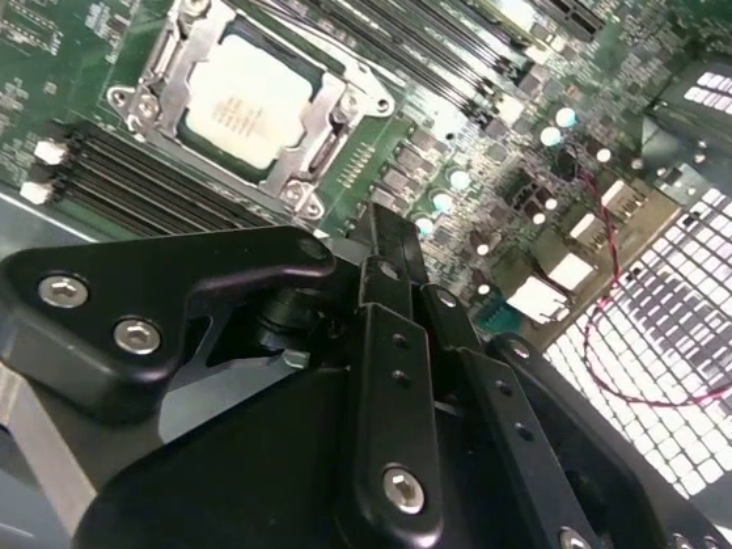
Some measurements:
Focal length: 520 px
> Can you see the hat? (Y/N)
N.
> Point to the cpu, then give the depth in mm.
(250, 98), 207 mm
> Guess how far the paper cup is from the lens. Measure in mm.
There isn't a paper cup in this view.
